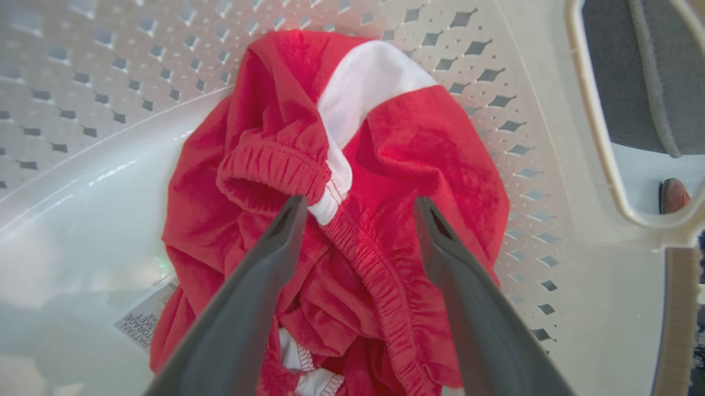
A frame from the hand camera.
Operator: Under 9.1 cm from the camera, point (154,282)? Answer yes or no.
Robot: no
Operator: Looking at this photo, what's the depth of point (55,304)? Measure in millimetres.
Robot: It's about 122 mm away.
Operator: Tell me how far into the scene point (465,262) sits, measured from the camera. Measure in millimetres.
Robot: It's about 76 mm away.
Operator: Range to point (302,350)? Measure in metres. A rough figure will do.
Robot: I'd estimate 0.16 m.
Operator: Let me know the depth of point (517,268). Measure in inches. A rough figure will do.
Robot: Depth: 6 in.
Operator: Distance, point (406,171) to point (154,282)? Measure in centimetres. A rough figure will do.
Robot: Straight line: 15 cm.
